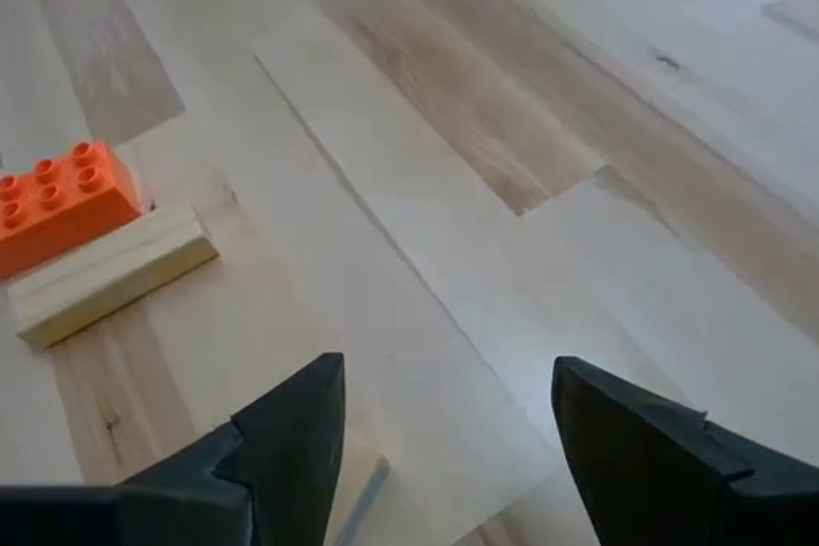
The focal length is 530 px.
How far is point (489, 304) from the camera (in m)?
0.18
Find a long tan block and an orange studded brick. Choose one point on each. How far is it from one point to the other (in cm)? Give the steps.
Long tan block: at (138, 257), depth: about 19.6 cm
Orange studded brick: at (47, 208), depth: about 20.7 cm
Difference in the image plane: about 4.7 cm
Depth difference = 20.7 - 19.6 = 1.1 cm
Straight-line distance = sqrt(difference in the image plane^2 + depth difference^2) = sqrt(4.7^2 + 1.1^2) = 4.8 cm
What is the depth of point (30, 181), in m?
0.22
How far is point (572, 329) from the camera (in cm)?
17.5
